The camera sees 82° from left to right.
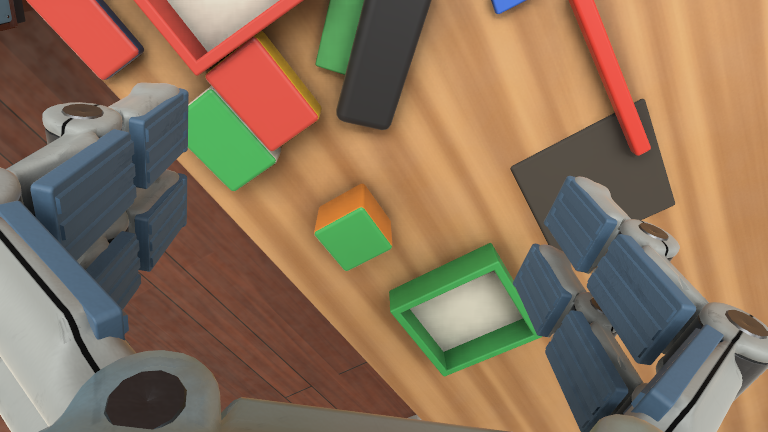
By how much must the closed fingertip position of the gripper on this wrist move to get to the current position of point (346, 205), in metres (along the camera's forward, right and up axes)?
(0.259, -0.031, 0.004)

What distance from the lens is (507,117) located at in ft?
1.314

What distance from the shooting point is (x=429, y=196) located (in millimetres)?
442

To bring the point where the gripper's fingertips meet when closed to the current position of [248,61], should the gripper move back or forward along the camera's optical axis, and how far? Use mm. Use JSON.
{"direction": "forward", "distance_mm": 192}

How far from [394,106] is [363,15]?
0.249ft

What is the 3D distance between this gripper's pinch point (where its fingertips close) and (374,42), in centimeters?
23.1

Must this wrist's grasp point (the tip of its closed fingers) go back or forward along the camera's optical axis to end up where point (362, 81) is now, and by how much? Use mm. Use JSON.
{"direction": "forward", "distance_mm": 208}

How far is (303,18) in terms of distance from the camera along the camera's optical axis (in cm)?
35.3

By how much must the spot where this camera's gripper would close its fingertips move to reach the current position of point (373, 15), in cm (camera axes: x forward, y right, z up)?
(18.1, -0.4, 14.4)

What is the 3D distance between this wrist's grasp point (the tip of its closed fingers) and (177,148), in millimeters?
61

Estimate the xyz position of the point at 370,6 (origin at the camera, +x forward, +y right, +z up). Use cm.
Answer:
(32.7, -1.0, 15.5)

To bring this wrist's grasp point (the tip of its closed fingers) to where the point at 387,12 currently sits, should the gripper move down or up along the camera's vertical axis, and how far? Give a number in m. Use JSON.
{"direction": "up", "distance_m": 0.147}

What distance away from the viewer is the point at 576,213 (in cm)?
13.7

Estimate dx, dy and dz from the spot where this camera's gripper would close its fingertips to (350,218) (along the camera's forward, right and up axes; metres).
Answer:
(0.245, -0.026, -0.008)

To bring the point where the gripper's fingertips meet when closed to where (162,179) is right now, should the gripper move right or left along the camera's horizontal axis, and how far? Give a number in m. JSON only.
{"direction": "left", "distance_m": 0.063}

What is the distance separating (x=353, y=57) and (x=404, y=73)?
4.4 cm

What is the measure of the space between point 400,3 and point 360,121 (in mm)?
97

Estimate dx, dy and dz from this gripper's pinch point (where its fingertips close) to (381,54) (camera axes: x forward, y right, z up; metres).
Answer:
(0.199, 0.002, 0.122)

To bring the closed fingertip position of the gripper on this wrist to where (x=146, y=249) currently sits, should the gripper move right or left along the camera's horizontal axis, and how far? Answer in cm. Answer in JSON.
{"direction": "left", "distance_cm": 6.3}

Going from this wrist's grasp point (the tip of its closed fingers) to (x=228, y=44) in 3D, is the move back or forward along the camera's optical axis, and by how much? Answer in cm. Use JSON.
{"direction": "forward", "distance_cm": 18.0}
